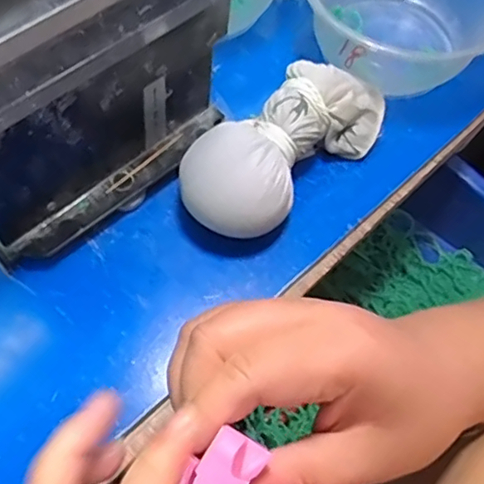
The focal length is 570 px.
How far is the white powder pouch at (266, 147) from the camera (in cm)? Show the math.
Edge pixels: (194, 220), (363, 81)
True span ≈ 12.6 cm
Apparent span = √((363 − 194)² + (220 − 81)²) = 219 px
Distance = focal length × true span / apparent span = 570 × 12.6 / 219 = 32.8 cm
